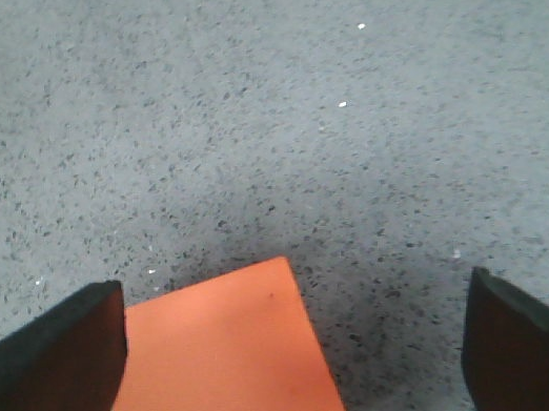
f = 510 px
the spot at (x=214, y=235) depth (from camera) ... 0.228 meters
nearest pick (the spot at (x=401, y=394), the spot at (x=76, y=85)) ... The spot at (x=401, y=394)
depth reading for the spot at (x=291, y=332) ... 0.155 meters
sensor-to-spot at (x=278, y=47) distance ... 0.270 meters
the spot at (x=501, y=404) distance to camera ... 0.092 meters
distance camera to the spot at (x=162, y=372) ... 0.149 meters
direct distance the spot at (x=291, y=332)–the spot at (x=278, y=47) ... 0.167 meters
